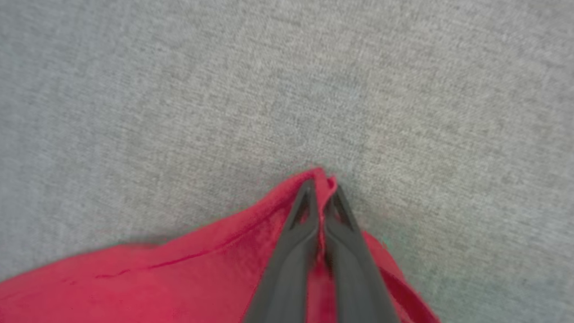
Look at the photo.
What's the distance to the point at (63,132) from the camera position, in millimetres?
Around 116 millimetres.

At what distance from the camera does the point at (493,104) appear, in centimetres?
It's about 8.7 centimetres away.

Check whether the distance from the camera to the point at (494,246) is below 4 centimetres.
Nope

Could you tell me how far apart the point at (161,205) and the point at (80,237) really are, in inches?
They're about 1.6 inches apart.

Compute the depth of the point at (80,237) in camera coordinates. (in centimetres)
That's 11.9 centimetres.

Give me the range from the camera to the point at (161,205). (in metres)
Somewhere near 0.110 metres.

